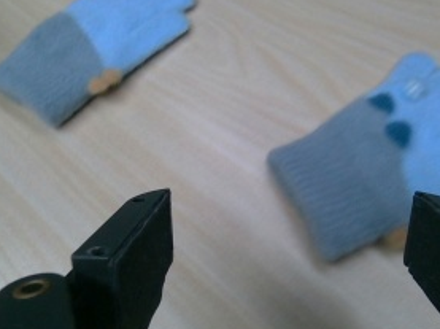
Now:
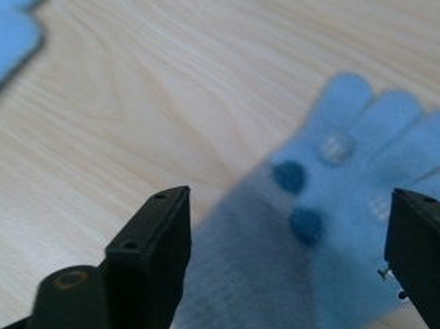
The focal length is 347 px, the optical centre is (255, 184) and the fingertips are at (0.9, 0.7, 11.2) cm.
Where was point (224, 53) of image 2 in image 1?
[321, 41]
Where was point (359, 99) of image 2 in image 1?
[428, 66]
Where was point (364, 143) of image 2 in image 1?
[436, 89]
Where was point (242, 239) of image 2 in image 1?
[346, 145]
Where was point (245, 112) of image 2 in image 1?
[340, 72]
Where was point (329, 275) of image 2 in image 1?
[419, 171]
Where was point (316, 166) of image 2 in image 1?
[401, 99]
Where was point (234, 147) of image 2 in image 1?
[331, 95]
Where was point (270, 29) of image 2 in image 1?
[355, 29]
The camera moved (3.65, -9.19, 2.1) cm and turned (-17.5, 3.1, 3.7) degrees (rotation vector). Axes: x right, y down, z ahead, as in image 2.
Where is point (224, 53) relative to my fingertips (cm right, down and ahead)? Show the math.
In image 1: (321, 41)
Lens distortion: small
Corrected for the turn = (321, 41) rotated by (17.5, -3.1, -3.7) degrees = (298, -108)
Disparity in y = -108 - 53 = -161 px
Pixels from centre = -108 - 184 = -292 px
Depth = (focal length * move down - pixels from centre * move ahead) / disparity = (347 * (-9.19) - (-292) * 2.1) / (-161) = (-3188.93 - (-613.2)) / (-161) = -2575.73 / (-161) = 16.0 cm
Right of the camera = (x - centre x) * depth / focal length = (224 - 255) * 16.0 / 347 = -1.4 cm
Down from the camera = (y - centre y) * depth / focal length = (53 - 184) * 16.0 / 347 = -6.0 cm
From the fingertips = (right, down, depth) - fingertips = (-1.4, -6.0, 16.0) - (0.9, 0.7, 11.2) = (-2.3, -6.7, 4.8) cm
Between the fingers? no
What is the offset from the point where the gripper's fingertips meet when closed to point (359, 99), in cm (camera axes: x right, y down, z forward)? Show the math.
In image 1: (428, 66)
Lens distortion: small
Corrected for the turn = (428, 66) rotated by (17.5, -3.1, -3.7) degrees = (420, -78)
Disparity in y = -78 - 99 = -177 px
Pixels from centre = -78 - 184 = -262 px
Depth = (focal length * move down - pixels from centre * move ahead) / disparity = (347 * (-9.19) - (-262) * 2.1) / (-177) = (-3188.93 - (-550.2)) / (-177) = -2638.73 / (-177) = 14.9 cm
Right of the camera = (x - centre x) * depth / focal length = (359 - 255) * 14.9 / 347 = 4.5 cm
Down from the camera = (y - centre y) * depth / focal length = (99 - 184) * 14.9 / 347 = -3.6 cm
From the fingertips = (right, down, depth) - fingertips = (4.5, -3.6, 14.9) - (0.9, 0.7, 11.2) = (3.6, -4.3, 3.7) cm
Between the fingers? no
